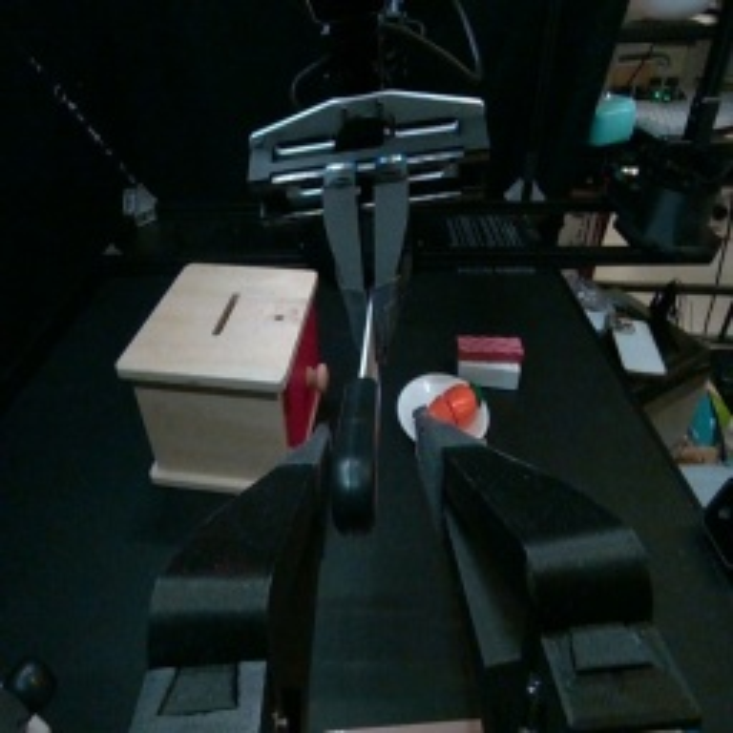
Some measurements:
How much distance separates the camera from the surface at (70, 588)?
The depth is 36.9 centimetres.
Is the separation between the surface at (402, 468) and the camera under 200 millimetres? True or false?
false
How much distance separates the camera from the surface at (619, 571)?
Around 7.2 centimetres.
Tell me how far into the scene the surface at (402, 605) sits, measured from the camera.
Depth: 36.4 centimetres.
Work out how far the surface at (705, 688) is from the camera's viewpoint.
Looks like 32.3 centimetres.
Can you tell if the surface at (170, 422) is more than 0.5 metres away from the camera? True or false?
false
